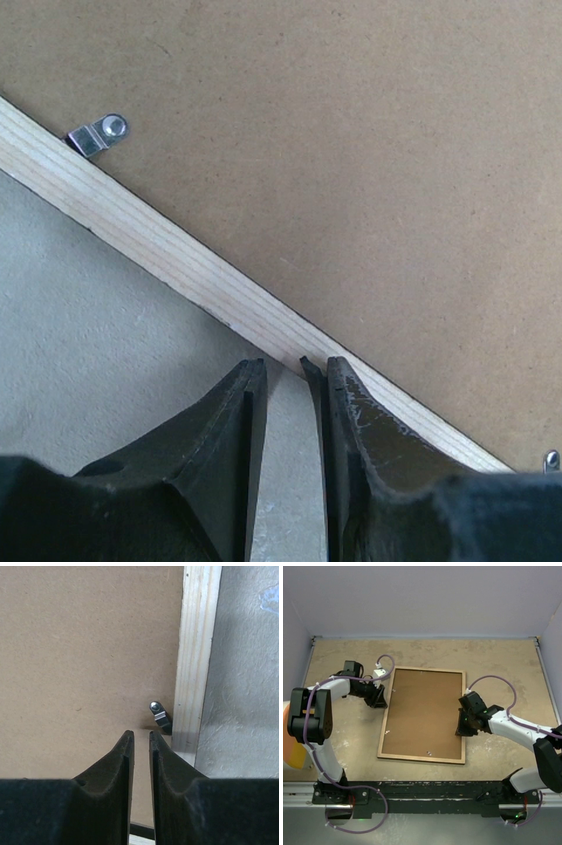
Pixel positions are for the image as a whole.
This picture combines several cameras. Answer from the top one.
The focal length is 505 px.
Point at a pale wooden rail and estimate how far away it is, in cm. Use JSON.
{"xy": [156, 240], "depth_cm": 13.6}
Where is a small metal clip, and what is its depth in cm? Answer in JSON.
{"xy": [97, 135], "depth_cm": 13.7}
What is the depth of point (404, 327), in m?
0.176
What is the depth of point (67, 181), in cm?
12.8
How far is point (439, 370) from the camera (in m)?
0.181
